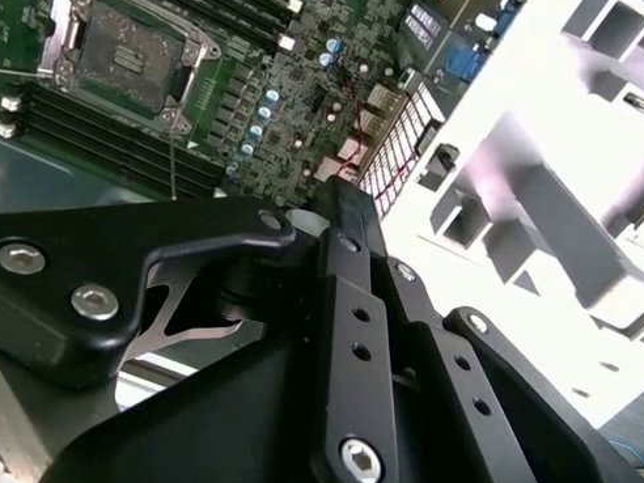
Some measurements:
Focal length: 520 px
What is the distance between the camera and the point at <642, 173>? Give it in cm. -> 38.2 cm.
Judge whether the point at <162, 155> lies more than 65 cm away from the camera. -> No.
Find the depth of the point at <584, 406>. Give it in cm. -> 52.1 cm.
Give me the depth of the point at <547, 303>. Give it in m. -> 0.453 m.
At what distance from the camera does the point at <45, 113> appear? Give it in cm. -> 34.2 cm.
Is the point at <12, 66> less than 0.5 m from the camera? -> Yes.
